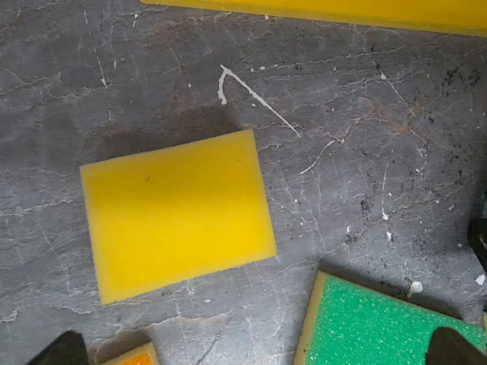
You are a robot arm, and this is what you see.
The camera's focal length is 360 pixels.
Operator: Determine whether the yellow sponge at pixel x=176, y=213 is narrower than 20 cm.
a. Yes b. No
Robot: a
Operator: What's the z-distance of the yellow sponge at pixel x=176, y=213 from the camera?
a. 39.8 cm b. 10.3 cm c. 20.3 cm
Robot: c
